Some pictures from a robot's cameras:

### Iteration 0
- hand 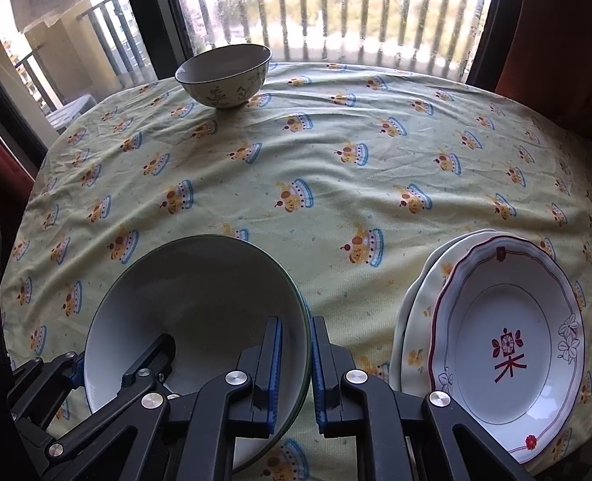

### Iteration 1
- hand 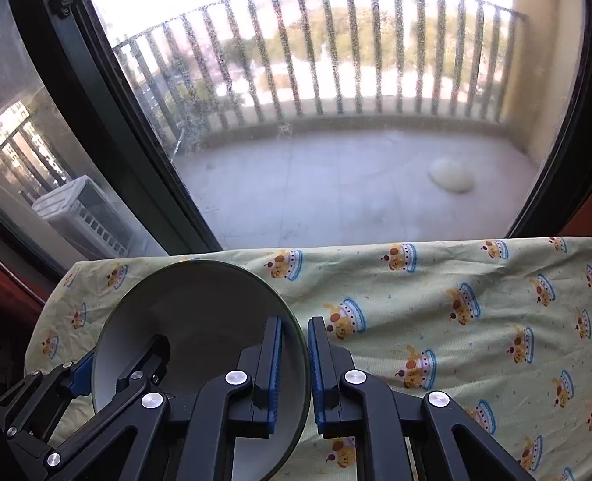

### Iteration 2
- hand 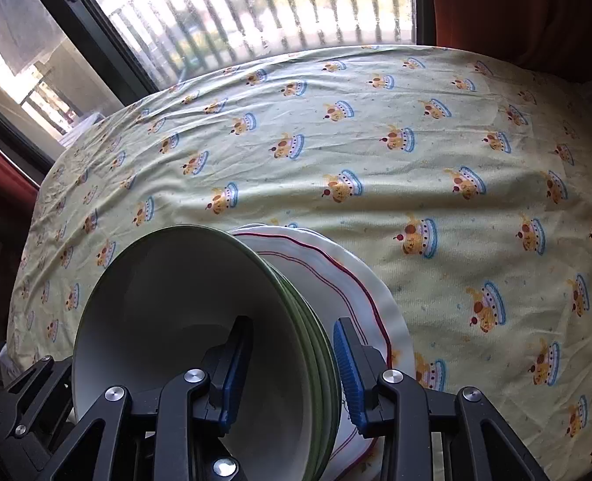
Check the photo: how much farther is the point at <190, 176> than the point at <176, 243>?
7.7 in
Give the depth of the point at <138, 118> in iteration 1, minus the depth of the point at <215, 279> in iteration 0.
8.0 in
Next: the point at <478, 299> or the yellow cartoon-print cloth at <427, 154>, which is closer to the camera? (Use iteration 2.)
The point at <478, 299>
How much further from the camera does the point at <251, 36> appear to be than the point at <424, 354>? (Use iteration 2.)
51.6 in
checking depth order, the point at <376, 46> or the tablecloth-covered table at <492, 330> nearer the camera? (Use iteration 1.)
The tablecloth-covered table at <492, 330>
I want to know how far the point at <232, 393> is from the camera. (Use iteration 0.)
2.7 in
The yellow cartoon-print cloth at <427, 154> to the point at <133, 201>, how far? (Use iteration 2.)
13.8 in
